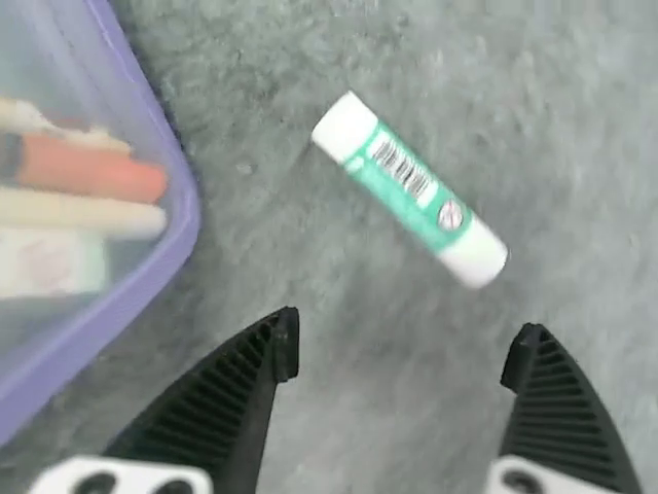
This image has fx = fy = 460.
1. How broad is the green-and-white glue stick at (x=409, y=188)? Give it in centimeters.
A grasp on the green-and-white glue stick at (x=409, y=188) requires a jaw opening of about 2.0 centimeters.
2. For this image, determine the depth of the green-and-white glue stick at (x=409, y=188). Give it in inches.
From the lens, the green-and-white glue stick at (x=409, y=188) is about 6.2 inches away.
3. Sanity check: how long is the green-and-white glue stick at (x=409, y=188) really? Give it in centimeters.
Measured end to end, the green-and-white glue stick at (x=409, y=188) is approximately 8.4 centimeters.
